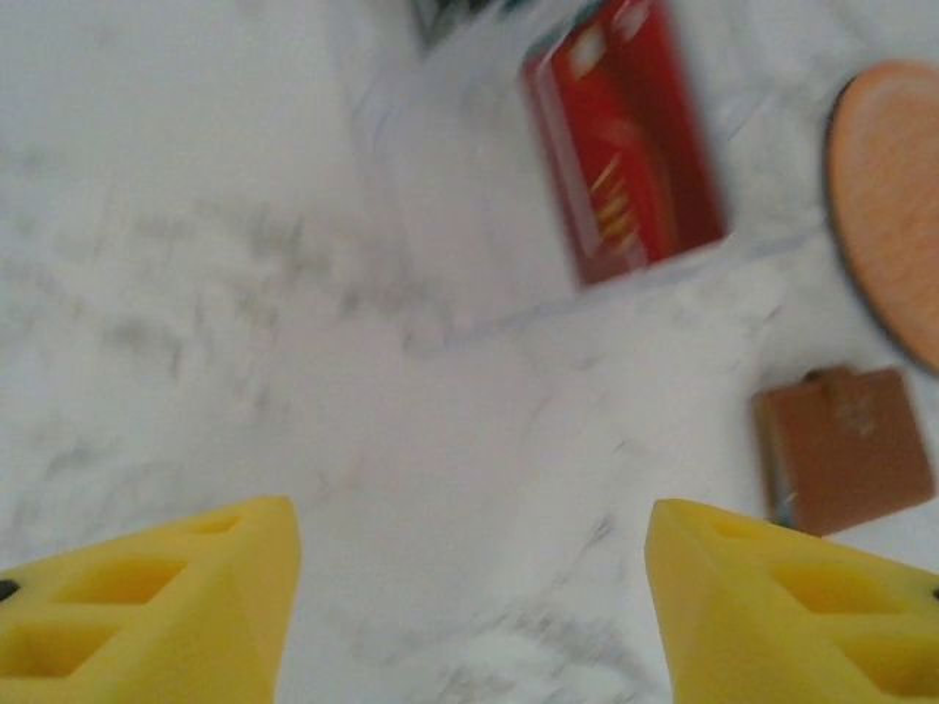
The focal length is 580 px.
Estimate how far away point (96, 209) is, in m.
0.19
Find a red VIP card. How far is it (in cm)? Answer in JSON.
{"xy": [634, 179], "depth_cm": 18.3}
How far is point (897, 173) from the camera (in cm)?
35.9
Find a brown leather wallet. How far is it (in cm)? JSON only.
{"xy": [845, 462], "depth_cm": 27.9}
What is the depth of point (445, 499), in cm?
22.0
